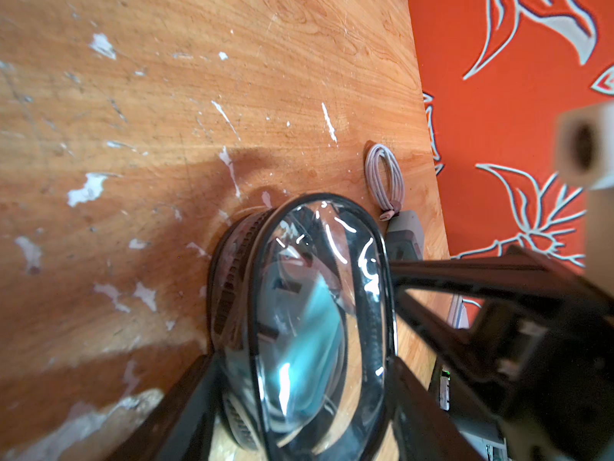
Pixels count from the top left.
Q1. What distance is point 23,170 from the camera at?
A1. 65mm, roughly.

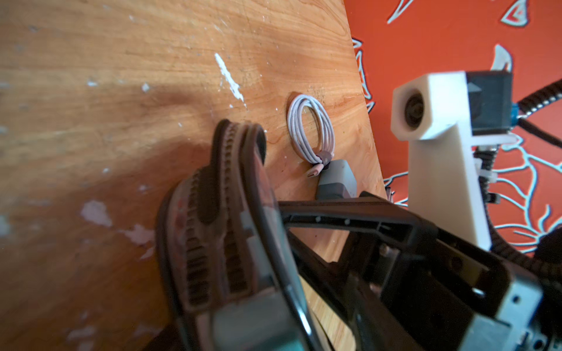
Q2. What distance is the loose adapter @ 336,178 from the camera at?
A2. 179mm, roughly.

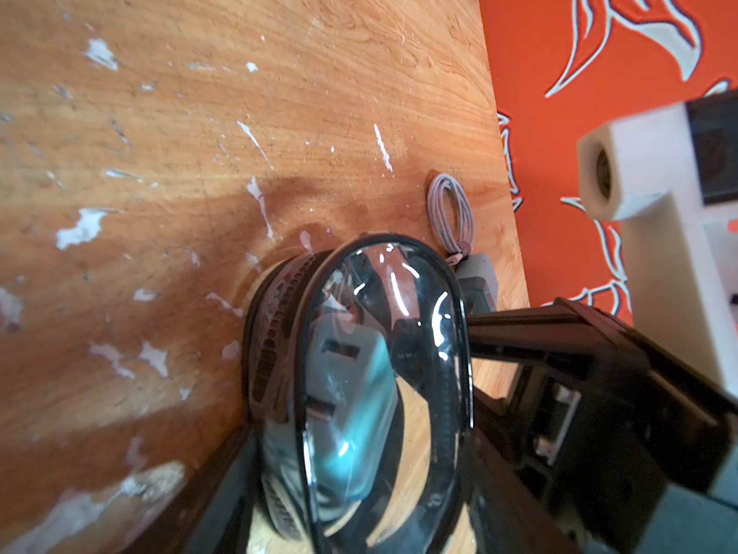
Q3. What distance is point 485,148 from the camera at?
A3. 397mm, roughly.

